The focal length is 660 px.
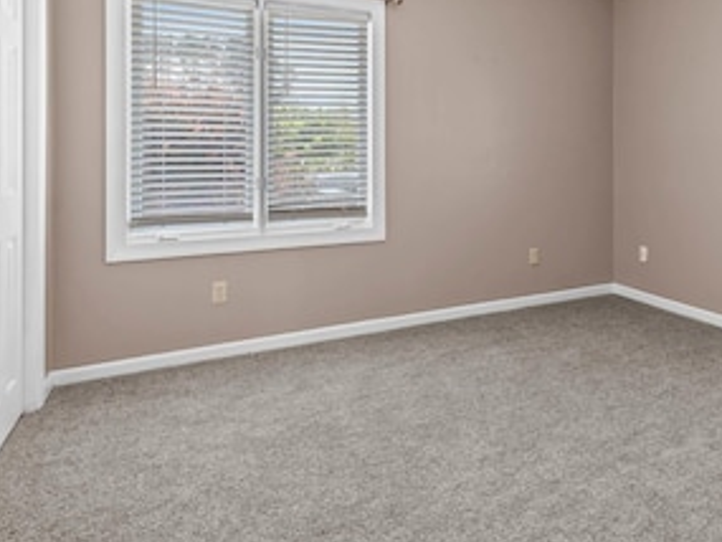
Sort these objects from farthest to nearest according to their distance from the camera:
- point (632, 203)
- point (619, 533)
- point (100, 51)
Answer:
point (632, 203) → point (100, 51) → point (619, 533)

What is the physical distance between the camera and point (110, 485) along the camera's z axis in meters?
2.86

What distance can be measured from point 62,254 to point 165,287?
1.73 feet

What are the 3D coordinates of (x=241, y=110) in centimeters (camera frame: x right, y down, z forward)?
(-66, -99, 421)

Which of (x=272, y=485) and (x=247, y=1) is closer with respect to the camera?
(x=272, y=485)

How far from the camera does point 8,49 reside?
3.21 meters

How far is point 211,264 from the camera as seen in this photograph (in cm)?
425

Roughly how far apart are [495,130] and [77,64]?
8.58 ft

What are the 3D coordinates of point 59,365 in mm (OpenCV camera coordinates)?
(-1489, 462, 4052)

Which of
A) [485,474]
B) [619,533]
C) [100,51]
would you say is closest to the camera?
[619,533]

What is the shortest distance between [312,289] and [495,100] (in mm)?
1900

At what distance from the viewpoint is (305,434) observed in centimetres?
314

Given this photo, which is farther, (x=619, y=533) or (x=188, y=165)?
(x=188, y=165)

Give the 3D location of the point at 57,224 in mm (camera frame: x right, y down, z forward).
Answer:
(-1506, -280, 3960)

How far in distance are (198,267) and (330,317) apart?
0.87 meters

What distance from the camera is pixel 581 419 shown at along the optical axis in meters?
2.98

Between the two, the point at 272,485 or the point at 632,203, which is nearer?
the point at 272,485

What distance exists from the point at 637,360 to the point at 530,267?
152cm

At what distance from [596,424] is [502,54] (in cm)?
294

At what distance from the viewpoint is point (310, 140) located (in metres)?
4.38

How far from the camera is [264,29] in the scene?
4.17 meters

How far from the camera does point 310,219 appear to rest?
4.45 m

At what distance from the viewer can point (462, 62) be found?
15.1 ft
